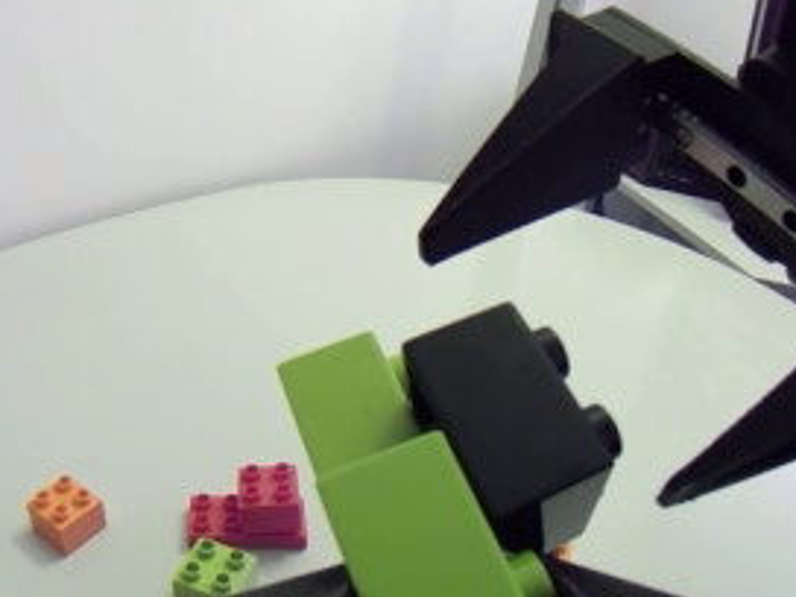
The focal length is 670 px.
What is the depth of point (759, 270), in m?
1.025
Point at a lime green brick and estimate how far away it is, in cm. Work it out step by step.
Pixel: (443, 589)
Edges: (357, 588), (487, 529)
Span in pixels = √((487 - 357)² + (588 - 529)²) = 143 px
Actual span ≈ 1.9 cm
Depth = focal length · actual span / span in pixels = 670 · 1.9 / 143 = 8.9 cm
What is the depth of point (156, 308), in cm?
52.0
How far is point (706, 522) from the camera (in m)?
0.422
